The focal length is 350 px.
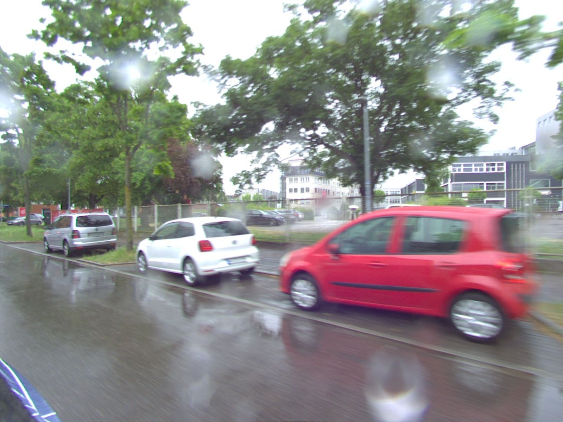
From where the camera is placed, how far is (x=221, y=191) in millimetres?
24355

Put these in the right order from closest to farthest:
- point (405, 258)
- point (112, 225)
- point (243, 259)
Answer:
point (405, 258)
point (243, 259)
point (112, 225)

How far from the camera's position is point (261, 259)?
806cm

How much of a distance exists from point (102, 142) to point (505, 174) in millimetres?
70075

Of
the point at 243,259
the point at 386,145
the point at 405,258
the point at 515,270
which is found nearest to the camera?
the point at 515,270

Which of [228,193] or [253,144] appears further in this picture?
[228,193]

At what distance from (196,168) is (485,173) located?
63.3 meters

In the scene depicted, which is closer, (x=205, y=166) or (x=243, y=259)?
(x=243, y=259)

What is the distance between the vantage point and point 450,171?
17613mm

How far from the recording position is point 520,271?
12.3 feet

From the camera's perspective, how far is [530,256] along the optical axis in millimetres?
3931

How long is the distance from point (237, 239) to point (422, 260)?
444 cm

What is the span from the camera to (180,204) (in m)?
22.6

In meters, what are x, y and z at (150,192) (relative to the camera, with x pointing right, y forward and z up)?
(-8.04, 22.06, 1.09)

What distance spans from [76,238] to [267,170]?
7.83m

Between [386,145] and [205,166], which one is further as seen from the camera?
[205,166]

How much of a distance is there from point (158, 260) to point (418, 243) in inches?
251

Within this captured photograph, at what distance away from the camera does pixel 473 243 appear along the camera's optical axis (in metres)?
4.05

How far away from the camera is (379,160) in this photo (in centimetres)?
1345

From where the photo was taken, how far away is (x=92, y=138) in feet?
81.7

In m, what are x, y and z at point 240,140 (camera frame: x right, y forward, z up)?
(-1.40, 12.03, 2.35)

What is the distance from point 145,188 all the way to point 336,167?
11680 millimetres

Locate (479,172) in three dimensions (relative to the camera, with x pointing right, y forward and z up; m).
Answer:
(39.29, 67.63, 7.43)
